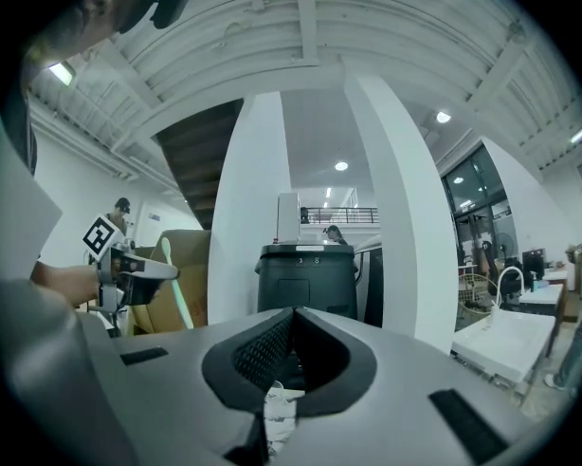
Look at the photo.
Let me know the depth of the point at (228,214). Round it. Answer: 0.74m.
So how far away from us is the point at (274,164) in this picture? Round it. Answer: It's 1.75m away.
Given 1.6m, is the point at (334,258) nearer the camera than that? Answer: yes
